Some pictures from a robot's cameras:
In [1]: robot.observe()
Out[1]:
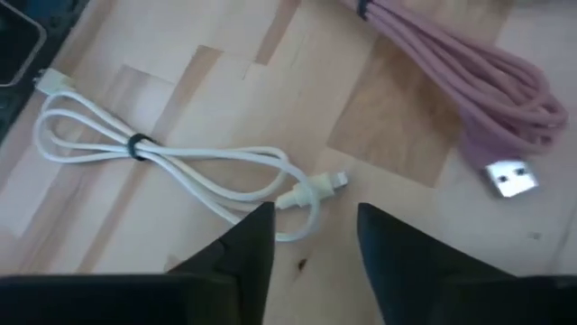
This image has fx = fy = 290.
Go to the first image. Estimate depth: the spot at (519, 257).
~0.098 m.
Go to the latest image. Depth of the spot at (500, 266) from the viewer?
~0.099 m.
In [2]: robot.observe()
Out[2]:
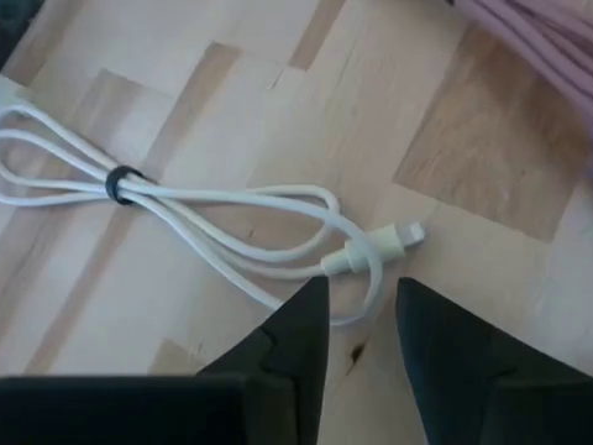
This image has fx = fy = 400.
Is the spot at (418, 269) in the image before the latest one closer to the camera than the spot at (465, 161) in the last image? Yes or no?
Yes.
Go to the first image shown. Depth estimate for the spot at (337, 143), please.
~0.125 m.
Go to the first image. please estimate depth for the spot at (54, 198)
~0.158 m.
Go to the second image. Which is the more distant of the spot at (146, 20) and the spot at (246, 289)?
The spot at (146, 20).
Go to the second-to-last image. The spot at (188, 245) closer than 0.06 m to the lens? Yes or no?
No.
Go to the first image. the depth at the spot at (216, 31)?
~0.158 m.
